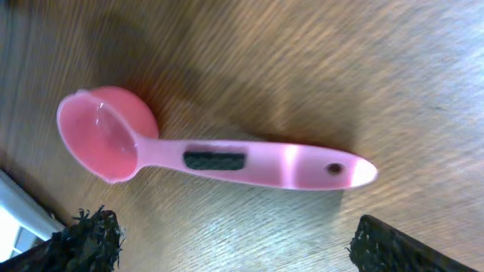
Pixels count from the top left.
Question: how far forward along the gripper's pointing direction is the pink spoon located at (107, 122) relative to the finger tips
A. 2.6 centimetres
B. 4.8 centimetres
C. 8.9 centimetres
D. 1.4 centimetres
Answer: B

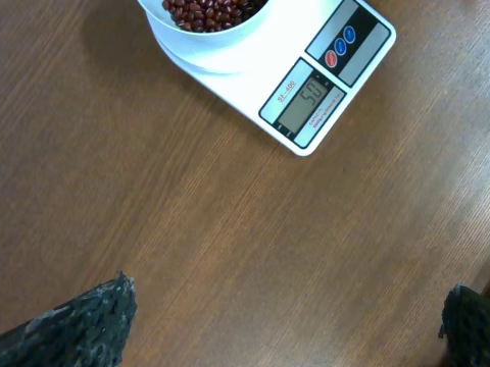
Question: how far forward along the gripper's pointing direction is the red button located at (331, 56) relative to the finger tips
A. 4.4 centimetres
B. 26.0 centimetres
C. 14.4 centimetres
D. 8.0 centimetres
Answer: B

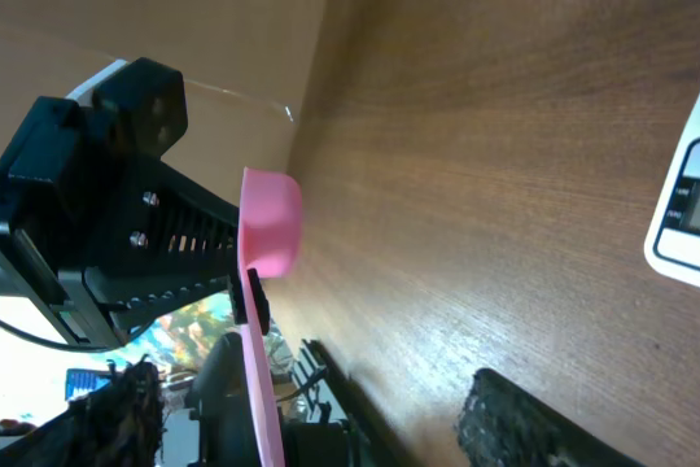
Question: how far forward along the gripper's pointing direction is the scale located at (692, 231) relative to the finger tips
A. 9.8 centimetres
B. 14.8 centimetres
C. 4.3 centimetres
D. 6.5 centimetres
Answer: A

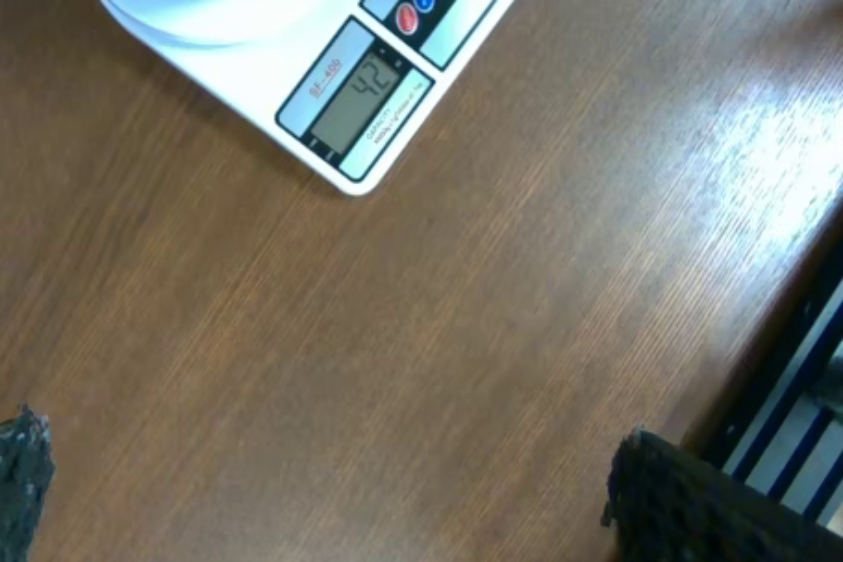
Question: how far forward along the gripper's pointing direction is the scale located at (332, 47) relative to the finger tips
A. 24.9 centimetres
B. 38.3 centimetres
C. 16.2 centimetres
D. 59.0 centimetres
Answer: A

